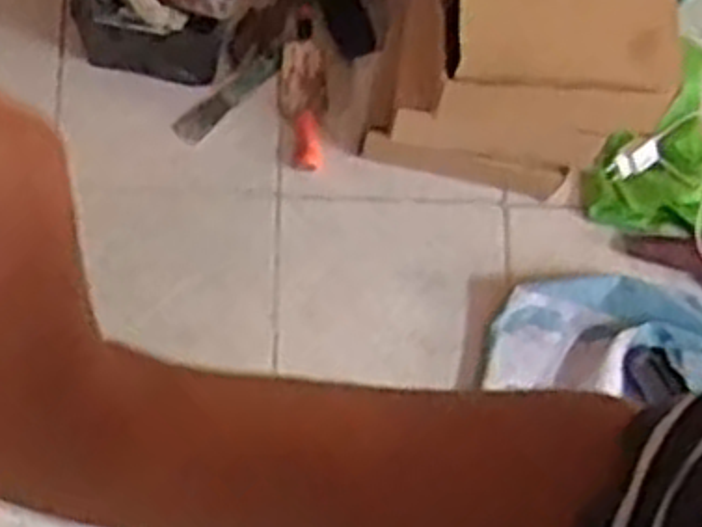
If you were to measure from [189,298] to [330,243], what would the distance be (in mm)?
214

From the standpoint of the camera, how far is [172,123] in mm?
1695

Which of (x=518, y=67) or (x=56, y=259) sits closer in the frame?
(x=56, y=259)

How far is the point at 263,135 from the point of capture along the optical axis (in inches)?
67.71

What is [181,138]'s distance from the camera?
5.562 ft

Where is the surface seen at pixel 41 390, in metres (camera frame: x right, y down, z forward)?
(-0.075, 0.031, 0.298)

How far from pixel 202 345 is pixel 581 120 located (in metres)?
0.598

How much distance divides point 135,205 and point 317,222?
0.832 ft

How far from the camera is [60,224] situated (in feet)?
0.905

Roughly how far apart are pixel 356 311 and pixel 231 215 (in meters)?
0.216

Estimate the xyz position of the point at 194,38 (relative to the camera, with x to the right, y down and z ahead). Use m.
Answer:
(-0.210, -0.303, 1.681)

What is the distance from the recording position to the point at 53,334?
292 millimetres

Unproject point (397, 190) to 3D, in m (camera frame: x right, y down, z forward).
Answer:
(0.063, -0.099, 1.728)

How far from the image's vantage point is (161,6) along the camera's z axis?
157.4 cm

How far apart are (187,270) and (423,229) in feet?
1.088

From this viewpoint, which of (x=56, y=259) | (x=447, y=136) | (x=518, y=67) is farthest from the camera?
(x=447, y=136)

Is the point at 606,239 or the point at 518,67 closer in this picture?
the point at 518,67

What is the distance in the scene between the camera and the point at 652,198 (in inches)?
67.25

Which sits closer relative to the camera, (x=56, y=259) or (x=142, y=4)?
(x=56, y=259)

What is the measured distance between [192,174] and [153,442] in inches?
54.52

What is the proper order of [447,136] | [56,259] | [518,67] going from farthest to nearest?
[447,136], [518,67], [56,259]

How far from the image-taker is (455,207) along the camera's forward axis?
173.3 cm

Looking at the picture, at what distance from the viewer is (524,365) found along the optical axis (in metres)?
1.646
